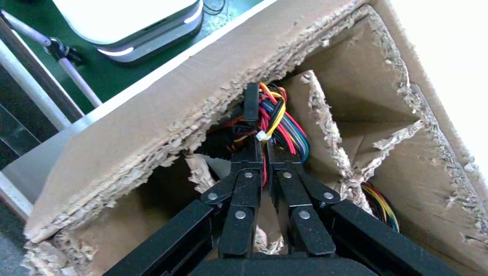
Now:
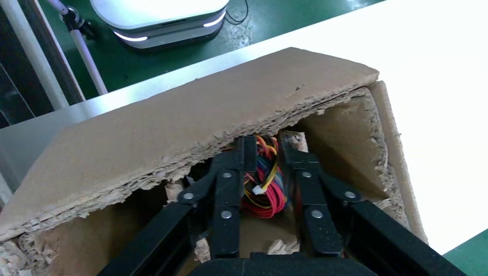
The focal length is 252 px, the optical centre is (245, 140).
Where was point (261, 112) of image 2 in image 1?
[264, 53]
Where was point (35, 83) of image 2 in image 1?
[37, 114]
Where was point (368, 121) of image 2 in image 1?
[378, 42]
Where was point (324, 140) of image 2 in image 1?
[335, 86]
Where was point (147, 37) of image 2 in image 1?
[133, 47]
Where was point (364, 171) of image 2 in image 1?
[385, 101]
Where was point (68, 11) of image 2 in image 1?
[51, 42]
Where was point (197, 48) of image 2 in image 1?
[183, 47]
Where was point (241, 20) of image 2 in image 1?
[220, 8]
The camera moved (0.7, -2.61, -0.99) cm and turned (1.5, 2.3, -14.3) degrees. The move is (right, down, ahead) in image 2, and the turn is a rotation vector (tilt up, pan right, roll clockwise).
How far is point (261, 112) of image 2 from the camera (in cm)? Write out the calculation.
Match in image 1: (264, 53)
Lens distortion: small
With the camera's turn undone = (264, 53) rotated by (-1.5, -2.3, 14.3) degrees = (274, 67)
Shift in y = 67 - 112 = -45 px
Pixels from centre = 67 - 140 = -73 px
Depth = (focal length · move down - pixels from centre · move ahead) / shift = (252 · (-2.61) - (-73) · (-0.99)) / (-45) = (-657.72 - 72.27) / (-45) = -729.99 / (-45) = 16.2 cm
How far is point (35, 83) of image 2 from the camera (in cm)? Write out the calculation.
Match in image 1: (37, 114)
Lens distortion: small
With the camera's turn undone = (37, 114) rotated by (-1.5, -2.3, 14.3) degrees = (33, 67)
Shift in y = 67 - 83 = -16 px
Pixels from centre = 67 - 140 = -73 px
Depth = (focal length · move down - pixels from centre · move ahead) / shift = (252 · (-2.61) - (-73) · (-0.99)) / (-16) = (-657.72 - 72.27) / (-16) = -729.99 / (-16) = 45.6 cm
